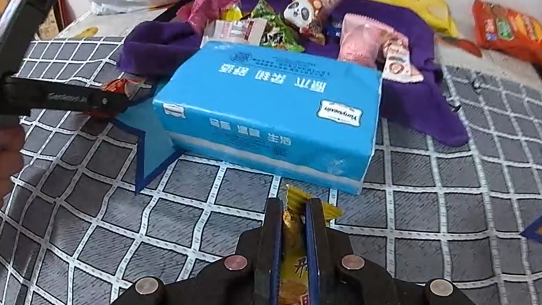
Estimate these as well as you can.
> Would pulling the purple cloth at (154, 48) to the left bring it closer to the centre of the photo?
no
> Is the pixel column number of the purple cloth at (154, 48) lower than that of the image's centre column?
yes
